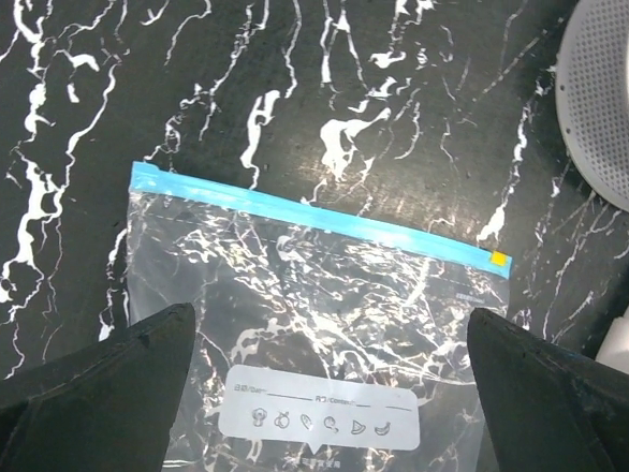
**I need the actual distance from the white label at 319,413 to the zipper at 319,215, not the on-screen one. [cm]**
Approx. 14 cm

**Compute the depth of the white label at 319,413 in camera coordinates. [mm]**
Approx. 332 mm

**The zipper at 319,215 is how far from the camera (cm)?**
Approx. 29 cm

